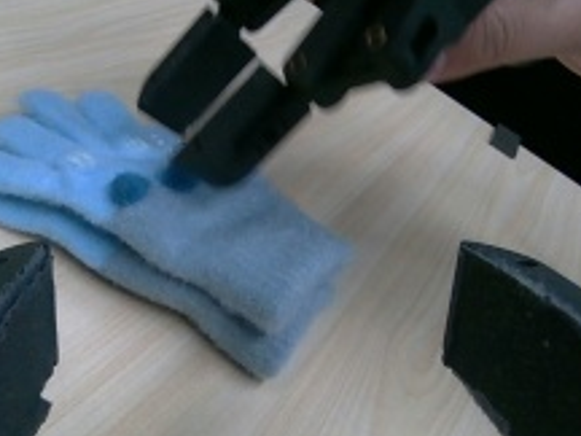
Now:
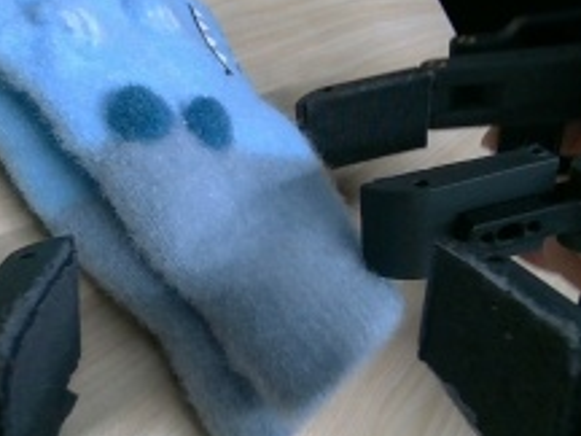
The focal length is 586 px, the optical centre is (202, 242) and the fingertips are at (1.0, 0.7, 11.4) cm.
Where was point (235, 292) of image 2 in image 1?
[212, 266]
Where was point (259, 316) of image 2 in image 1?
[231, 275]
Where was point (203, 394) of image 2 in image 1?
[224, 338]
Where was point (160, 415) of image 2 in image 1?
[208, 363]
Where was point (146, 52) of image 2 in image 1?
[125, 157]
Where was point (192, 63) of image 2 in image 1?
[153, 155]
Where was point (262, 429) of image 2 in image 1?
[268, 347]
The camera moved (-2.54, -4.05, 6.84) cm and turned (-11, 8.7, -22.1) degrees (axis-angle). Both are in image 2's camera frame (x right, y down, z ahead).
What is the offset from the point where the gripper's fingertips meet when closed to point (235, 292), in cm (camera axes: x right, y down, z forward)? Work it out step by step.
Match in image 1: (212, 266)
Lens distortion: small
With the camera's turn undone = (212, 266) rotated by (11, -8.7, 22.1) degrees = (136, 140)
Disparity in y = 140 - 292 = -152 px
Pixels from centre = 140 - 242 = -102 px
Depth = (focal length · move down - pixels from centre · move ahead) / disparity = (586 · (-4.05) - (-102) · 6.84) / (-152) = (-2373.3 - (-697.68)) / (-152) = -1675.62 / (-152) = 11.0 cm
Right of the camera = (x - centre x) · depth / focal length = (235 - 202) · 11.0 / 586 = 0.6 cm
Down from the camera = (y - centre y) · depth / focal length = (292 - 242) · 11.0 / 586 = 0.9 cm
Offset = (right, down, depth) - fingertips = (0.6, 0.9, 11.0) - (1.0, 0.7, 11.4) = (-0.4, 0.2, -0.4) cm
If I closed now, would that point be between the fingertips? yes
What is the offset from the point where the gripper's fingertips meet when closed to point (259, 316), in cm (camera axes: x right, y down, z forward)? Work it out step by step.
Match in image 1: (231, 275)
Lens distortion: small
With the camera's turn undone = (231, 275) rotated by (11, -8.7, 22.1) degrees = (151, 156)
Disparity in y = 156 - 316 = -160 px
Pixels from centre = 156 - 242 = -86 px
Depth = (focal length · move down - pixels from centre · move ahead) / disparity = (586 · (-4.05) - (-86) · 6.84) / (-160) = (-2373.3 - (-588.24)) / (-160) = -1785.06 / (-160) = 11.2 cm
Right of the camera = (x - centre x) · depth / focal length = (259 - 202) · 11.2 / 586 = 1.1 cm
Down from the camera = (y - centre y) · depth / focal length = (316 - 242) · 11.2 / 586 = 1.4 cm
Offset = (right, down, depth) - fingertips = (1.1, 1.4, 11.2) - (1.0, 0.7, 11.4) = (0.1, 0.7, -0.2) cm
If I closed now, would that point be between the fingertips? yes
